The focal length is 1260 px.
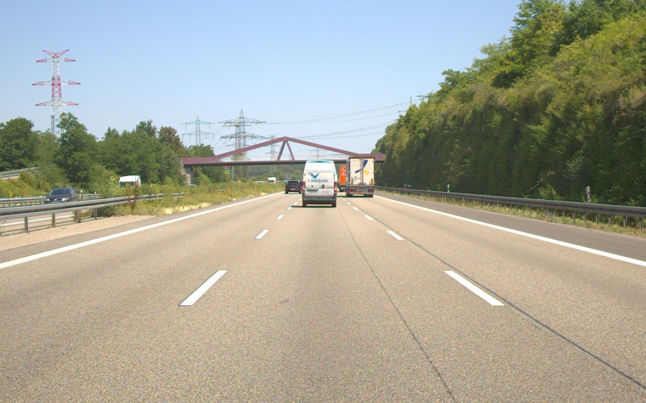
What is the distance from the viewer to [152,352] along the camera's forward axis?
437 inches

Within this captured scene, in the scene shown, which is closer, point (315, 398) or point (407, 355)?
point (315, 398)

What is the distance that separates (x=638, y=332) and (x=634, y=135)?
39955mm

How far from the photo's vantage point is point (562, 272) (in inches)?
837

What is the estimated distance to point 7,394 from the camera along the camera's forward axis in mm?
9059

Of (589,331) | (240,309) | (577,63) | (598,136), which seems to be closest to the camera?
(589,331)

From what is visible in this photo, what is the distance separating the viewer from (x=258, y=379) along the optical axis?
32.0 feet

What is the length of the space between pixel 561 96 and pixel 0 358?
205 ft

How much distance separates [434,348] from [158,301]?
211 inches

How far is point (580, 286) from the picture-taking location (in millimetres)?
18479

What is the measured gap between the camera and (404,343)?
38.6 ft

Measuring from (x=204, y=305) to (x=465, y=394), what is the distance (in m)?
6.82

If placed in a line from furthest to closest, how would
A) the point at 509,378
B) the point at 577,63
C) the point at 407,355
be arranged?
the point at 577,63 → the point at 407,355 → the point at 509,378

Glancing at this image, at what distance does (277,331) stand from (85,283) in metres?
6.26

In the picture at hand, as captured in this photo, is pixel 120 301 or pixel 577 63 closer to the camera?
pixel 120 301

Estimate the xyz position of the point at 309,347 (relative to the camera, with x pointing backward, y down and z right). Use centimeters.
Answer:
(-1154, 133, -13)

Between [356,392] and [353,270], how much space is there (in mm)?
12053

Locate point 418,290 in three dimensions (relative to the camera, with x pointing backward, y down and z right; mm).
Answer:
(-17748, 1242, 1353)

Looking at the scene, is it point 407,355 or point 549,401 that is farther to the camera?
point 407,355

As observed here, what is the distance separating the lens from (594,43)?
2770 inches

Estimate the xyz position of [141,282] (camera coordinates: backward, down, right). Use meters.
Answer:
(-18.77, 1.20, -2.71)

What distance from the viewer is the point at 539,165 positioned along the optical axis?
240 feet

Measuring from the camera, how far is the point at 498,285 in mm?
18547
